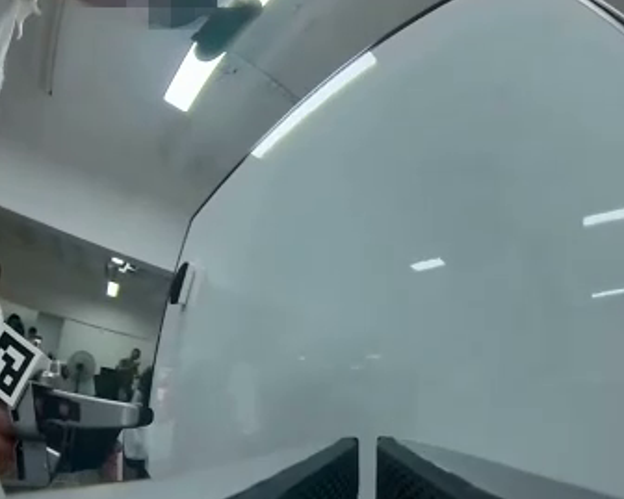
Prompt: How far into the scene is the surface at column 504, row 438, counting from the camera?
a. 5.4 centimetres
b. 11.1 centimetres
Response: b.

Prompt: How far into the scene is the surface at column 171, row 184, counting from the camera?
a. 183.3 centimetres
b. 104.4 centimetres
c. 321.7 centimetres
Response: c.

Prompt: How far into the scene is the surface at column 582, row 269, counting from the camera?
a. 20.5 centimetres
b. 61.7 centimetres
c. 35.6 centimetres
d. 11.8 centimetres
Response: d.

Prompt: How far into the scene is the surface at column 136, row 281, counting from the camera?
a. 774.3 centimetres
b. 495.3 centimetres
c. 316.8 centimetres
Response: b.

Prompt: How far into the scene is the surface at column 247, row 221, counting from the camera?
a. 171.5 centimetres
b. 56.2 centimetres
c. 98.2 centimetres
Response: b.

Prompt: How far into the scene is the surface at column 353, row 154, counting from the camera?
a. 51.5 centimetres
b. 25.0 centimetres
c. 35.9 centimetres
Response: c.

